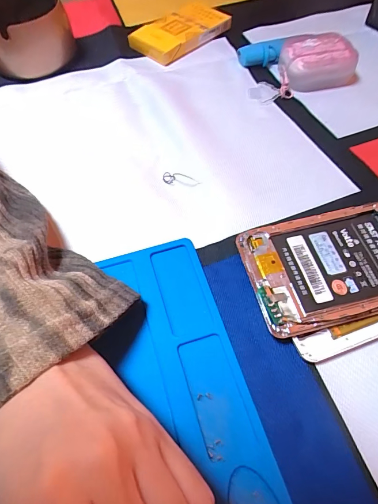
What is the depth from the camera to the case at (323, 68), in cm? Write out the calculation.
Opposite edges: (278, 64), (357, 64)
Real size across the line of sight: about 7.3 cm
Size in the image = 357 - 278 = 79 px
Focal length: about 340 px
Depth = focal length * real size / size in the image = 340 * 7.3 / 79 = 31.4 cm
